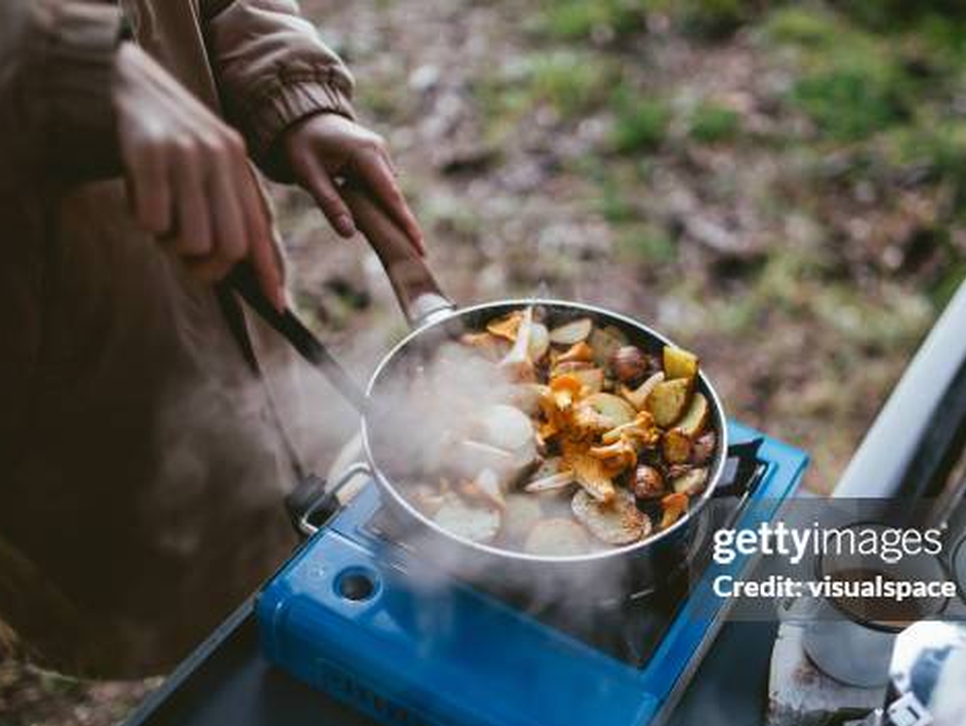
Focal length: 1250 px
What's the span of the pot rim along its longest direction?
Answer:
About 0.219 meters.
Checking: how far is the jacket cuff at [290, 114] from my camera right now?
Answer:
About 0.924 meters.
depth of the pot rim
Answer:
About 0.727 meters.
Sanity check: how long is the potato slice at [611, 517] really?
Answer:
About 0.051 meters.
